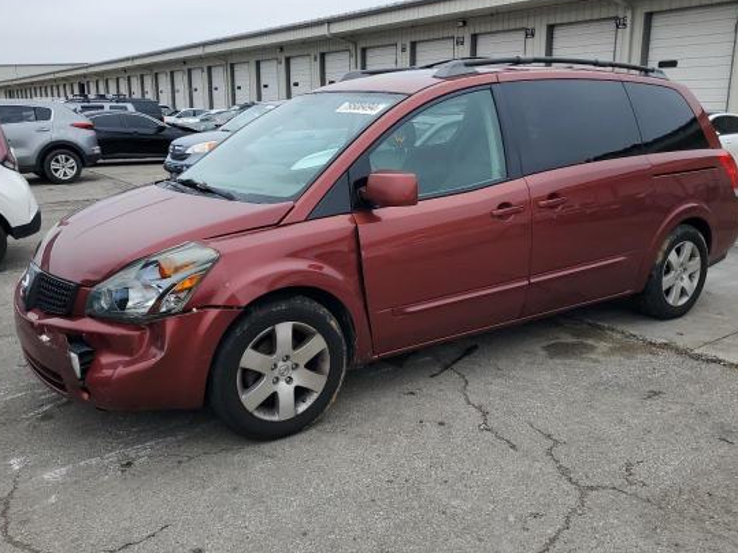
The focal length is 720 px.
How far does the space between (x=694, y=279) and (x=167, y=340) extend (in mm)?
3915

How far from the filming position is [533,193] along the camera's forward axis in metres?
4.11

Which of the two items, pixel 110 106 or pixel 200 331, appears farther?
pixel 110 106

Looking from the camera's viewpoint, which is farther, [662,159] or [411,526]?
[662,159]

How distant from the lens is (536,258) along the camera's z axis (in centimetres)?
421

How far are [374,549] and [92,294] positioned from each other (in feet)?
5.46

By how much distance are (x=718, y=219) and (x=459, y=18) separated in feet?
51.9

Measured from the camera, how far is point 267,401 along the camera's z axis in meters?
3.42

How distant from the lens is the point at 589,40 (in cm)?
1669

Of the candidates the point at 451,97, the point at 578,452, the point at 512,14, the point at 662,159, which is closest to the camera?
the point at 578,452

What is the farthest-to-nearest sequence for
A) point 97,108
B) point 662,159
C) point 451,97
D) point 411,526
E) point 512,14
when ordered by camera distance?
point 97,108 > point 512,14 > point 662,159 > point 451,97 > point 411,526

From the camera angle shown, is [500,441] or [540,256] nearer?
[500,441]

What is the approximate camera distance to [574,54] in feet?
55.5

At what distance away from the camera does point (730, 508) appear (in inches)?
111

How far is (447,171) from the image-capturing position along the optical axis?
3.92 meters

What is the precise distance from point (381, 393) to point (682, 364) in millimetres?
1892

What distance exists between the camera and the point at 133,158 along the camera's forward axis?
18560 mm

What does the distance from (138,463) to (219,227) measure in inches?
44.9

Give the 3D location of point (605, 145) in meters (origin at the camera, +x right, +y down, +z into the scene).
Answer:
(1.51, -0.83, 4.55)

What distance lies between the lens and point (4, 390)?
13.6 feet

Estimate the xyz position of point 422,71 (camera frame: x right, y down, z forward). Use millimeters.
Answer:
(322, -1231, 4331)

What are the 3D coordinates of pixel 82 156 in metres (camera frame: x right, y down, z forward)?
(-5.85, -2.44, 14.79)

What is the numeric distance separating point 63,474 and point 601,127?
365 cm
